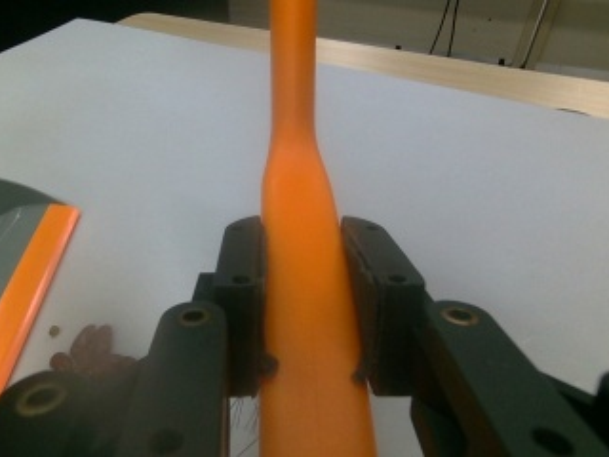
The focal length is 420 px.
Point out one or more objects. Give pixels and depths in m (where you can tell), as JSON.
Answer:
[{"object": "orange handle", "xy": [299, 237]}, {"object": "dustpan lip", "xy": [12, 315], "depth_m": 0.186}]

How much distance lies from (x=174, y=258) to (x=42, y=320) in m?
0.068

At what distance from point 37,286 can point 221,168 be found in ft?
0.415

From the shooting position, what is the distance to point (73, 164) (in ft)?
0.899

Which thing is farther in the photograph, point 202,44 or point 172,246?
point 202,44

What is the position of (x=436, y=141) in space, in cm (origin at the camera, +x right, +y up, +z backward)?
(8.5, 5.7, -27.9)

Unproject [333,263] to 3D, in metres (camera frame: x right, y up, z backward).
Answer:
(0.006, -0.008, -0.093)

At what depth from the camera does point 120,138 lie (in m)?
0.296

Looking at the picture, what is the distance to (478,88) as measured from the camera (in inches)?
14.53

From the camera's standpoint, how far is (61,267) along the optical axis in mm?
208

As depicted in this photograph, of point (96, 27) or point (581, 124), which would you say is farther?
point (96, 27)

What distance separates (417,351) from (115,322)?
15.4 centimetres

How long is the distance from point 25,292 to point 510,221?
25.2cm

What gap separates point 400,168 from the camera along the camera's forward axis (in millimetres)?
260

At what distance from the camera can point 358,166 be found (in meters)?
0.263

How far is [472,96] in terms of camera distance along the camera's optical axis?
320 millimetres

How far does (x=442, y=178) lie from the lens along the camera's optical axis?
0.253 m

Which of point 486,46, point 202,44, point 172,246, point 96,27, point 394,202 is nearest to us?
point 172,246
